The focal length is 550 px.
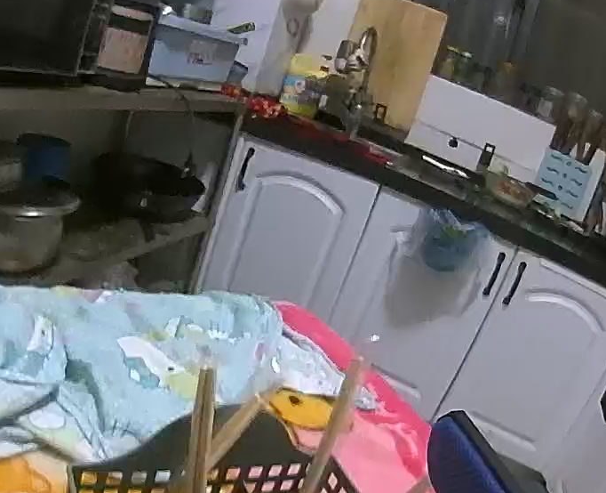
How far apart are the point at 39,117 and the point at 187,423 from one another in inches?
48.04

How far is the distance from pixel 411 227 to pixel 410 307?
0.231m

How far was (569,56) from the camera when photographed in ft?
6.012

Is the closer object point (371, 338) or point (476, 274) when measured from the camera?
point (476, 274)

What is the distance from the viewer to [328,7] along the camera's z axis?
1.944 metres

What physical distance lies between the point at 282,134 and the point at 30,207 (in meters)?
0.813

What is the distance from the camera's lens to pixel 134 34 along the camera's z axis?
0.946 meters

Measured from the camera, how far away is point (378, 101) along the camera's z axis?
6.319 feet

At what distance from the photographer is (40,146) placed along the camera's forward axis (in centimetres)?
104.4

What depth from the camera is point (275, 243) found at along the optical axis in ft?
5.230

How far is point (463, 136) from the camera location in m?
1.908

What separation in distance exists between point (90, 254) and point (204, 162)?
572mm

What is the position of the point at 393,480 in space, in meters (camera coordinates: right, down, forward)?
(0.101, 0.239, 0.530)

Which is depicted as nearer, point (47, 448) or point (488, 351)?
point (47, 448)

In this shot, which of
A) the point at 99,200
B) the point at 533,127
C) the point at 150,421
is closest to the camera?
the point at 150,421

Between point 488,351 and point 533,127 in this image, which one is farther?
point 533,127

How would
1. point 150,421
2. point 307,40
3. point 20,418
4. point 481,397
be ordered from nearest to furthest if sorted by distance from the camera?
point 20,418 → point 150,421 → point 481,397 → point 307,40

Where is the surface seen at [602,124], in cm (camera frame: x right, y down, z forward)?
(112.7, -45.3, 177.9)

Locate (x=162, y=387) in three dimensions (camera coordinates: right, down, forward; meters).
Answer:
(-0.135, 0.137, 0.508)

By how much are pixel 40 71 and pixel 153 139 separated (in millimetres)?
889

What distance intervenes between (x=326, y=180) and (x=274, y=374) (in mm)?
940

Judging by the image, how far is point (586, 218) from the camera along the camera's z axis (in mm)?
1795

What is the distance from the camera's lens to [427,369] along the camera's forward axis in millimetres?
1544
